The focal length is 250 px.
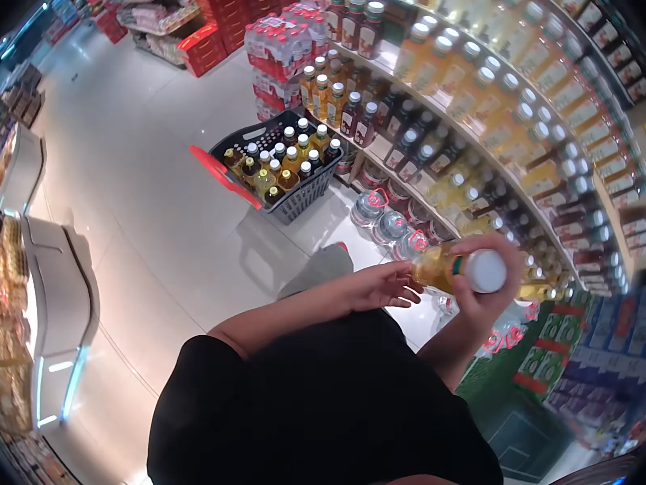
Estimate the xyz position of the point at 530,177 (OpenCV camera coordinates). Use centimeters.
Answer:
(60.9, -19.3, 52.2)

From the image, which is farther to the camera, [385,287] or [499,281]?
[385,287]

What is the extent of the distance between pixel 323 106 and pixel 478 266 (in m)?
0.952

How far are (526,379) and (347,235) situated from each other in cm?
198.5

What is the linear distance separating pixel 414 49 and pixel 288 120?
743 millimetres

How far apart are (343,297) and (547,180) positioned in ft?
2.088

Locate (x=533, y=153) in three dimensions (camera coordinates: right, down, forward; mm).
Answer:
(603, -257, 483)

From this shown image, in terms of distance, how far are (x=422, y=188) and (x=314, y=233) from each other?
0.682 meters

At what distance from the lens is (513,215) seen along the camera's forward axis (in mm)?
749

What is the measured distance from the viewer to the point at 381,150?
100.7 cm

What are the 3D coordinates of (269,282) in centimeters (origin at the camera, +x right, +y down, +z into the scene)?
(-30.3, 22.8, 138.0)

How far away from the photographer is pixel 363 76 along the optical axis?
32.31 inches

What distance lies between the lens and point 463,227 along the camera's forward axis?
96.1 centimetres

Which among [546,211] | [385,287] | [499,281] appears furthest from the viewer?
[546,211]

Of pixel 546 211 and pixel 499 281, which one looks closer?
pixel 499 281

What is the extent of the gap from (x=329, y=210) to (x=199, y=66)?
1.697 meters

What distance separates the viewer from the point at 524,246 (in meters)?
0.765

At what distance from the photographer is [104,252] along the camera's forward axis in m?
1.225

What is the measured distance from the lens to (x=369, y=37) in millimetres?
506

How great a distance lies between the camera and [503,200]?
2.454 feet

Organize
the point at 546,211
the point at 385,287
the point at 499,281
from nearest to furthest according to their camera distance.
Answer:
the point at 499,281 → the point at 385,287 → the point at 546,211

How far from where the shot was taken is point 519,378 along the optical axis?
1376mm
